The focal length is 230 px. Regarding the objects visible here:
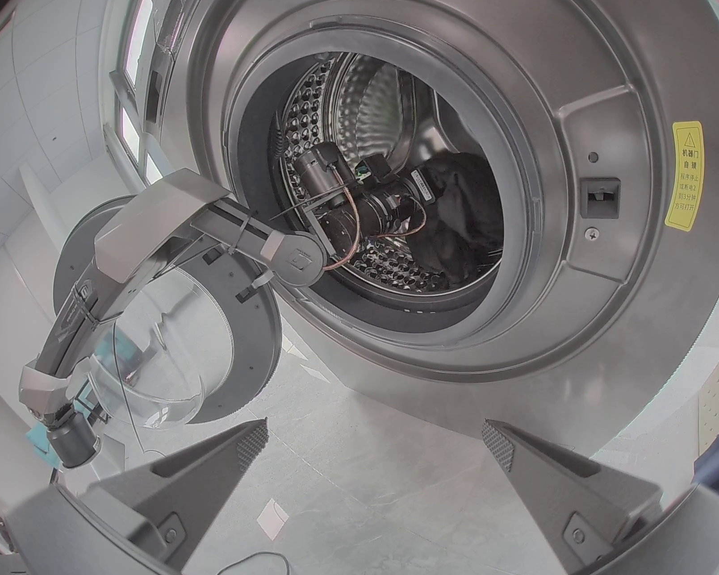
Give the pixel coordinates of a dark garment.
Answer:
(463, 212)

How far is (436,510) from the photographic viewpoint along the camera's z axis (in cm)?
30.5

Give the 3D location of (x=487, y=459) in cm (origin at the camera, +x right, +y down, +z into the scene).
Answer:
(24.9, 33.4, 34.2)

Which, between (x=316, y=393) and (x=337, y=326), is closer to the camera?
(x=337, y=326)

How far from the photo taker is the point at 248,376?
1.296 ft

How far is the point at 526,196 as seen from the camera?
0.105 m

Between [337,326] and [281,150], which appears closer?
[281,150]

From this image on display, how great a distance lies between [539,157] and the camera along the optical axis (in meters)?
0.090

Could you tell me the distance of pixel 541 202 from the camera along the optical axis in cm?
10.2

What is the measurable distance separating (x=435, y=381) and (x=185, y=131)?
47.0 centimetres

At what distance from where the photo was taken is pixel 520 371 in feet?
0.630

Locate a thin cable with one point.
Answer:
(287, 572)

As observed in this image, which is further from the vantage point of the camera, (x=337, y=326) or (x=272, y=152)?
(x=337, y=326)

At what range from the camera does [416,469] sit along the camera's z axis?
39.0 cm

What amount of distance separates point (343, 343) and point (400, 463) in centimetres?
30.6

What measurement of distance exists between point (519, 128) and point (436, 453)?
1.758 feet

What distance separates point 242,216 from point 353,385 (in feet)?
1.654

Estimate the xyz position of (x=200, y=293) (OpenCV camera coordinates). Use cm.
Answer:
(-24.3, 0.6, 31.5)

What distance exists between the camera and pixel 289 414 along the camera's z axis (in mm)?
660
